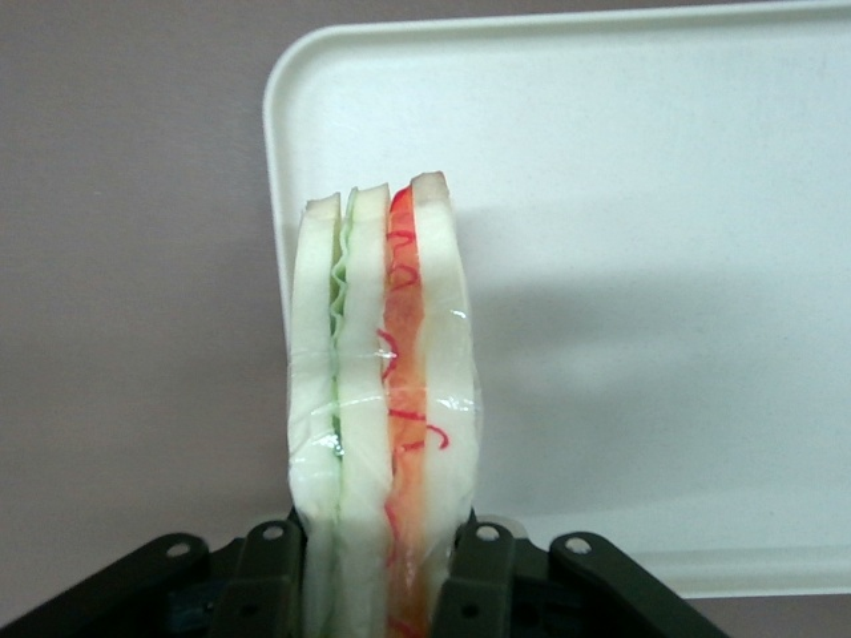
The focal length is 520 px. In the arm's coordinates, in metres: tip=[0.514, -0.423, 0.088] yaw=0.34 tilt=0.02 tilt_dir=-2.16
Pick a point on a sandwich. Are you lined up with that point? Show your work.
Sandwich: at (383, 399)
Spot straight below the gripper: (390, 491)
Offset right in the image ≈ 0.002 m
Offset up in the image ≈ 0.042 m
Image right, in the arm's axes = (cos(yaw), sin(yaw)) = (cos(0.34), sin(0.34)) = (0.943, 0.333)
Image up, in the arm's axes = (-sin(yaw), cos(yaw)) = (-0.333, 0.943)
Move = offset right · image right + offset up · image up = 0.002 · (0.943, 0.333) + 0.042 · (-0.333, 0.943) = (-0.012, 0.040) m
Goal = tip + move = (0.514, -0.423) + (-0.012, 0.040) = (0.502, -0.383) m
Distance to move = √((-0.012)² + 0.040²) = 0.042 m
Lined up (within 0.02 m)? 0.042 ≥ 0.02, so no
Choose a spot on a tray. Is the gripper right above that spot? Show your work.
Tray: at (664, 266)
Spot straight below the gripper: (390, 491)
Offset right in the image ≈ 0.119 m
Offset up in the image ≈ 0.065 m
Image right, in the arm's axes = (cos(yaw), sin(yaw)) = (cos(0.34), sin(0.34)) = (0.943, 0.333)
Image up, in the arm's axes = (-sin(yaw), cos(yaw)) = (-0.333, 0.943)
Move = offset right · image right + offset up · image up = 0.119 · (0.943, 0.333) + 0.065 · (-0.333, 0.943) = (0.091, 0.101) m
Goal = tip + move = (0.514, -0.423) + (0.091, 0.101) = (0.605, -0.322) m
Distance to move = √(0.091² + 0.101²) = 0.136 m
Lined up (within 0.02 m)? 0.136 ≥ 0.02, so no
